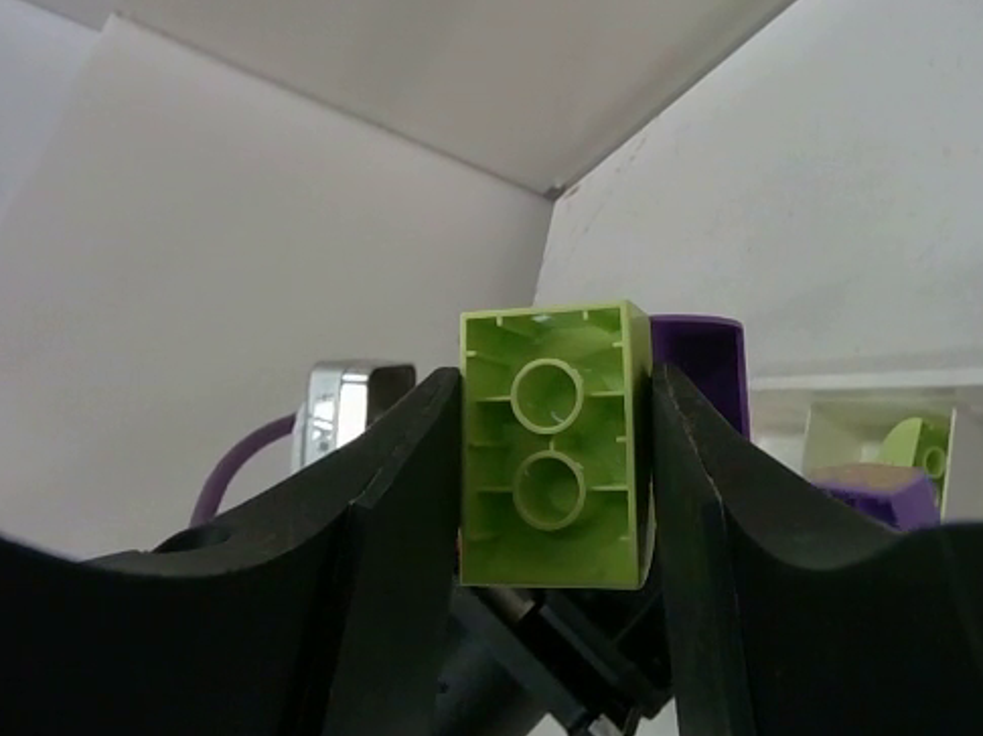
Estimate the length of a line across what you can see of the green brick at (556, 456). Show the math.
True size ≈ 4.5 cm
Endpoints: (556, 309), (556, 584)
Size in the image = 584 − 309 = 275 px
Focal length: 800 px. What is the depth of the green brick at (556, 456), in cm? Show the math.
Depth = focal length × true size / size in the image = 800 × 4.5 / 275 = 13.1 cm
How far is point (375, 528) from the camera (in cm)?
8.1
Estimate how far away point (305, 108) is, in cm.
95.8
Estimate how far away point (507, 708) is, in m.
0.255
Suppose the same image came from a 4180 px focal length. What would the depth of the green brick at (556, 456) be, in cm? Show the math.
Depth = focal length × true size / size in the image = 4180 × 4.5 / 275 = 68.4 cm
